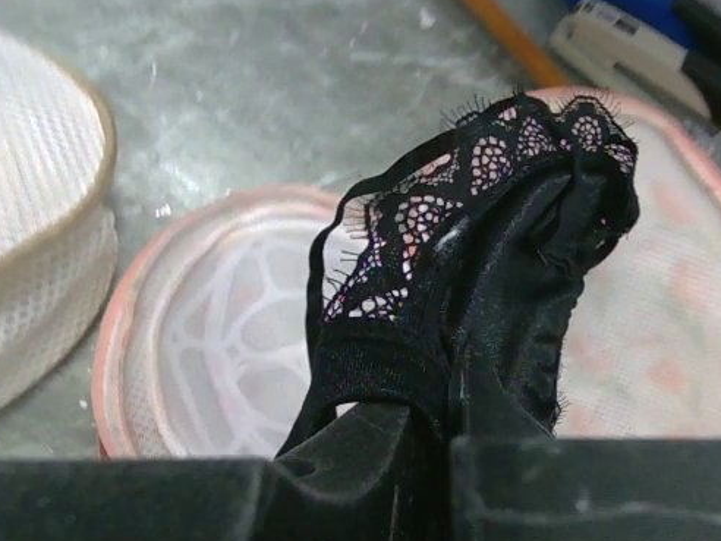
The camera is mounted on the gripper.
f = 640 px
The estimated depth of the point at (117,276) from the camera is 335 mm.
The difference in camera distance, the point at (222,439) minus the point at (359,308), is 190 mm.
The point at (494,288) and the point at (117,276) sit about 246 mm from each other.
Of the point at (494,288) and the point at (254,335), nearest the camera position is the point at (494,288).
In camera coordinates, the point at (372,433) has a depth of 89 mm.
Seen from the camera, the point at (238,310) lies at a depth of 334 mm.
